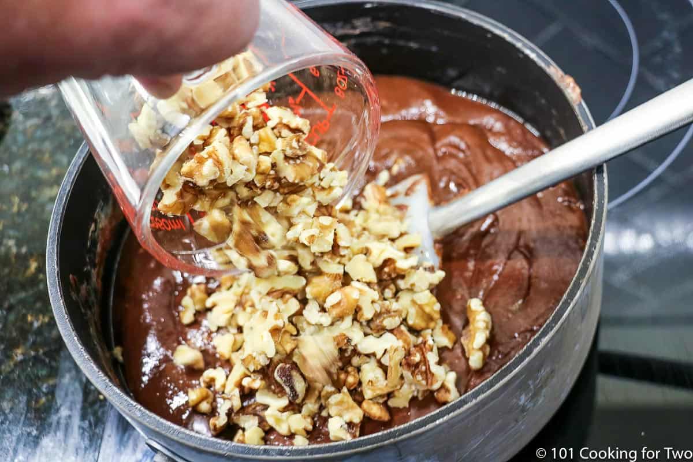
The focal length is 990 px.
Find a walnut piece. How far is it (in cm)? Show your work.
Location: (477, 334)
Opposite edges: (476, 370), (477, 298)
Apparent size = sqrt((477 - 476)^2 + (370 - 298)^2) = 72 px
True size ≈ 2.5 cm
Depth = focal length * true size / apparent size = 990 * 2.5 / 72 = 34.4 cm
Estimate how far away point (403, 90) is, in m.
0.431
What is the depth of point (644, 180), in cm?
39.9
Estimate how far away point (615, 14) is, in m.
0.430
